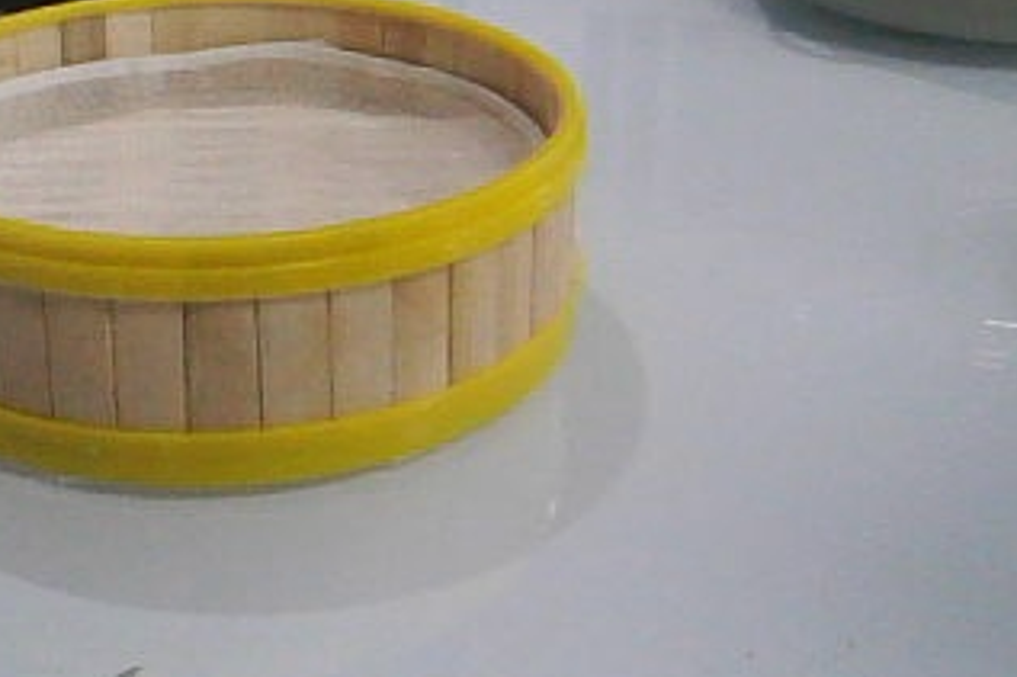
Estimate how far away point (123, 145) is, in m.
0.540
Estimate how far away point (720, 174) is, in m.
0.592
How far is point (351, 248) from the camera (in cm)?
38.8
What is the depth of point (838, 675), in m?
0.344
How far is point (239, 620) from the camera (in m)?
0.362
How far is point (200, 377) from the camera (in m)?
0.389
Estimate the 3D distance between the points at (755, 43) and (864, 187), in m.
0.166
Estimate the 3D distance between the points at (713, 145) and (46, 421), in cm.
31.9
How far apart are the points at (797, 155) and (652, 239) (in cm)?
10.1
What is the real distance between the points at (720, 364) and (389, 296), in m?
0.124
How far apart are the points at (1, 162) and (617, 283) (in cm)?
20.7
